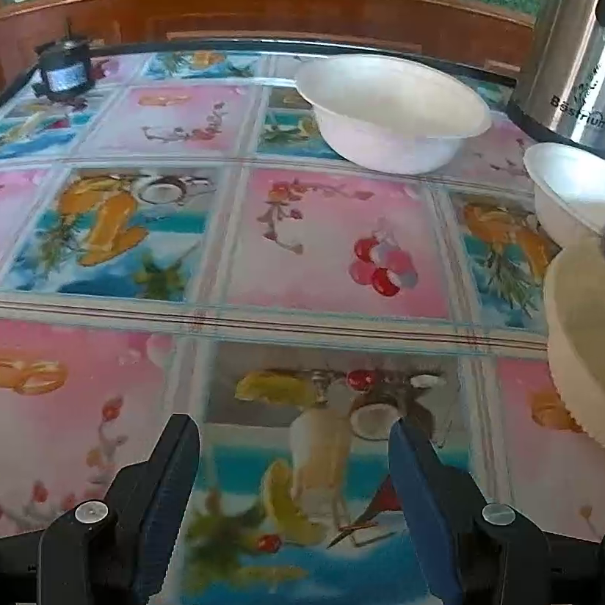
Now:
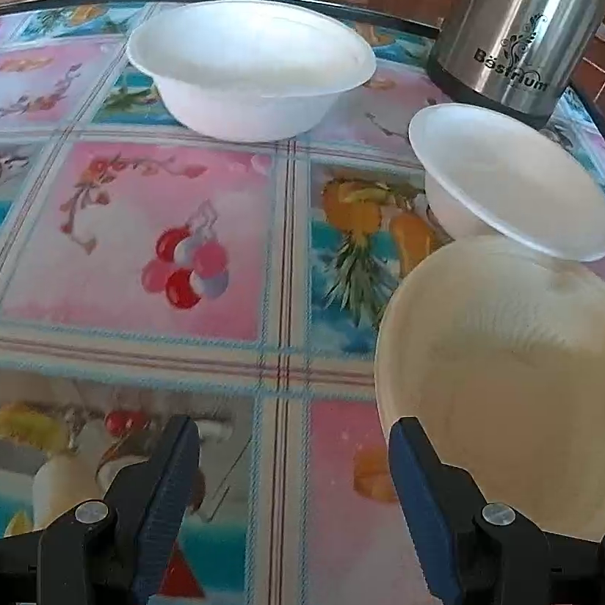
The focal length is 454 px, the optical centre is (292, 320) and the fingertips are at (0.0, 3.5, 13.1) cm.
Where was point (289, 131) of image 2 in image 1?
[432, 166]
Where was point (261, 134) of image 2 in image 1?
[413, 168]
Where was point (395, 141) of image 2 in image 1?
[502, 174]
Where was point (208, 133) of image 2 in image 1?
[368, 166]
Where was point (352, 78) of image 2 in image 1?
[481, 125]
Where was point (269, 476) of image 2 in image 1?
[477, 412]
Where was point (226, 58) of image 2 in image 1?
[388, 105]
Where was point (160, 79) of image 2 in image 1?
[326, 121]
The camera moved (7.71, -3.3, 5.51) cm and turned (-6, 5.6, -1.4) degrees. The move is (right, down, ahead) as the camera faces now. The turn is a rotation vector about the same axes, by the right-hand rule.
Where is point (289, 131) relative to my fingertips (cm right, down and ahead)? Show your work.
In image 1: (432, 166)
Lens distortion: too large to triangulate
Depth by eye: about 24.7 cm
Right of the camera: about -0.1 cm
Down from the camera: about -10.9 cm
Offset = (right, down, depth) - fingertips = (-0.1, -10.9, 24.7) - (0.0, 3.5, 13.1) = (-0.1, -14.4, 11.6) cm
If I closed now, would that point be between the fingertips? no
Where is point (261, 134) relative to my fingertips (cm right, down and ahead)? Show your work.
In image 1: (413, 168)
Lens distortion: too large to triangulate
Depth by eye: about 24.1 cm
Right of the camera: about -1.7 cm
Down from the camera: about -10.5 cm
Offset = (right, down, depth) - fingertips = (-1.7, -10.5, 24.1) - (0.0, 3.5, 13.1) = (-1.7, -14.0, 11.0) cm
If I closed now, would that point be between the fingertips? no
